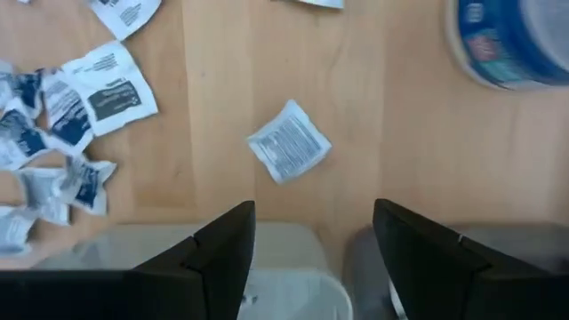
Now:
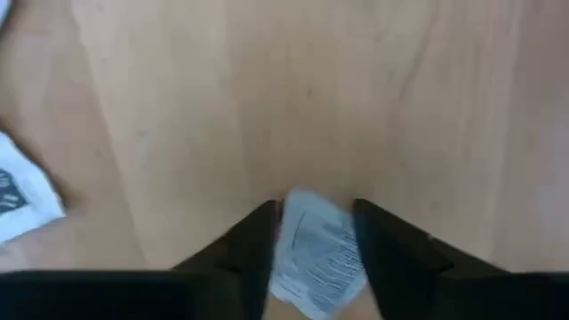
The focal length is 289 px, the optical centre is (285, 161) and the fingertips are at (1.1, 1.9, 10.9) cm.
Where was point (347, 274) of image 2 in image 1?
[300, 157]
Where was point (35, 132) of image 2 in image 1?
[151, 68]
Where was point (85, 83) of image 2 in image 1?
[180, 45]
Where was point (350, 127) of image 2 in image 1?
[305, 78]
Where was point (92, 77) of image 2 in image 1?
[183, 45]
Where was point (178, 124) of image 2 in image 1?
[221, 71]
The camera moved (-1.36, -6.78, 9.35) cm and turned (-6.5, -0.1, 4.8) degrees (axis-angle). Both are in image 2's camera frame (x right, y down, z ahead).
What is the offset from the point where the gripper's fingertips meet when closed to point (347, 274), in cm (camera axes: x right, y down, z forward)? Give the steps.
Match in image 1: (300, 157)
Lens distortion: small
Corrected for the turn = (300, 157) rotated by (6.5, 0.1, -4.8) degrees = (299, 123)
Disparity in y = 123 - 274 = -151 px
Pixels from centre = 123 - 161 = -38 px
Depth = (focal length · move down - pixels from centre · move ahead) / disparity = (289 · (-6.78) - (-38) · 9.35) / (-151) = (-1959.42 - (-355.3)) / (-151) = -1604.12 / (-151) = 10.6 cm
Right of the camera = (x - centre x) · depth / focal length = (347 - 285) · 10.6 / 289 = 2.3 cm
Down from the camera = (y - centre y) · depth / focal length = (274 - 161) · 10.6 / 289 = 4.1 cm
Offset = (right, down, depth) - fingertips = (2.3, 4.1, 10.6) - (1.1, 1.9, 10.9) = (1.2, 2.2, -0.3) cm
Is that point where the fingertips would close? no
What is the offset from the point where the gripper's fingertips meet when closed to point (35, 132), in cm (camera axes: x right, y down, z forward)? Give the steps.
Match in image 1: (151, 68)
Lens distortion: small
Corrected for the turn = (151, 68) rotated by (6.5, 0.1, -4.8) degrees = (137, 43)
Disparity in x = 137 - 35 = 102 px
Pixels from centre = 137 - 285 = -148 px
Depth = (focal length · move right - pixels from centre · move ahead) / disparity = (289 · (-1.36) - (-148) · 9.35) / 102 = (-393.04 - (-1383.8)) / 102 = 990.76 / 102 = 9.7 cm
Right of the camera = (x - centre x) · depth / focal length = (35 - 285) · 9.7 / 289 = -8.4 cm
Down from the camera = (y - centre y) · depth / focal length = (132 - 161) · 9.7 / 289 = -1.0 cm
Offset = (right, down, depth) - fingertips = (-8.4, -1.0, 9.7) - (1.1, 1.9, 10.9) = (-9.5, -2.9, -1.2) cm
Is that point where the fingertips would close? no
